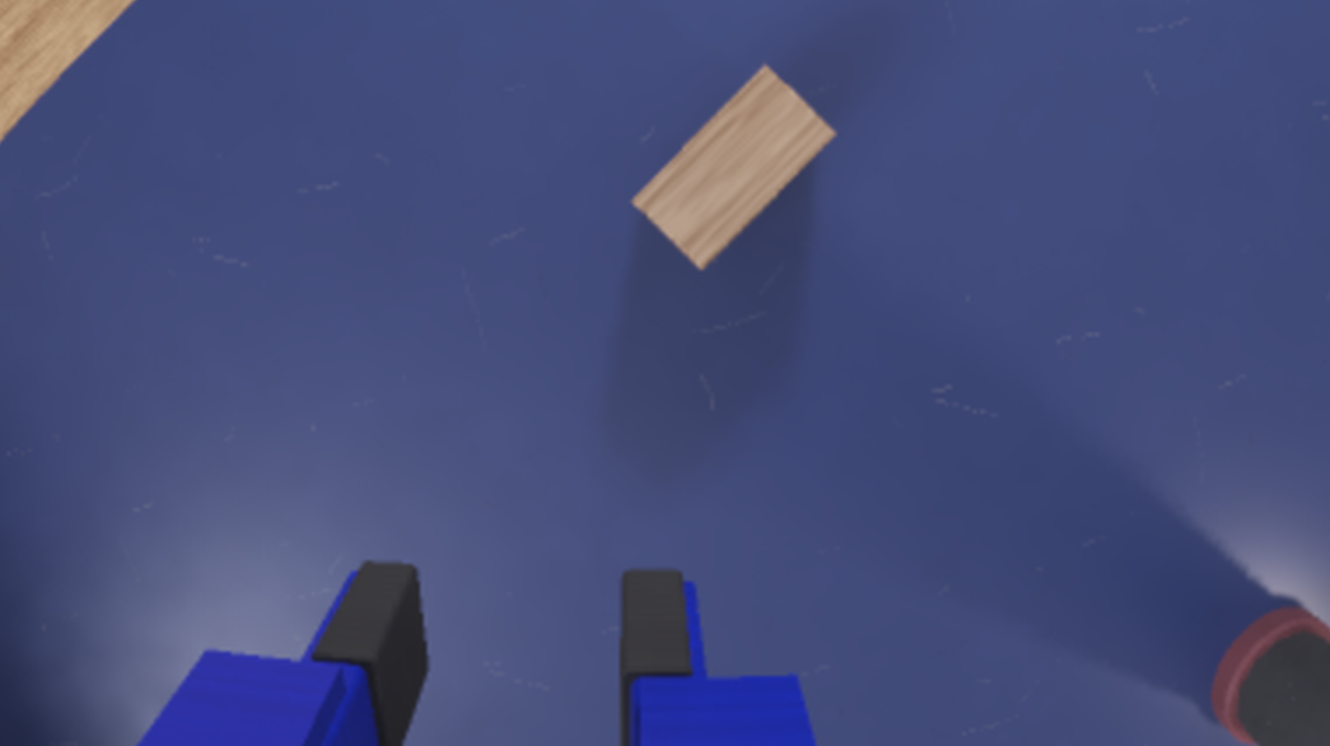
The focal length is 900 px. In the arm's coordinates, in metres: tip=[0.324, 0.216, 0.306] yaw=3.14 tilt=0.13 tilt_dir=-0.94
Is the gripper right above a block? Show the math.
Block: pixel (733, 166)
Where the gripper would land: (641, 348)
Offset right in the image ≈ 0.042 m
Offset up in the image ≈ 0.086 m
Image right, in the arm's axes = (cos(yaw), sin(yaw)) = (cos(3.14), sin(3.14)) = (-1.000, 0.002)
Image up, in the arm's axes = (-sin(yaw), cos(yaw)) = (-0.002, -1.000)
Move = offset right × image right + offset up × image up = 0.042 × (-1.000, 0.002) + 0.086 × (-0.002, -1.000) = (-0.042, -0.086) m
Goal = tip + move = (0.324, 0.216) + (-0.042, -0.086) = (0.282, 0.130) m
Length of the move = √((-0.042)² + (-0.086)²) = 0.096 m
Lined up (within 0.02 m)? 0.096 ≥ 0.02, so no
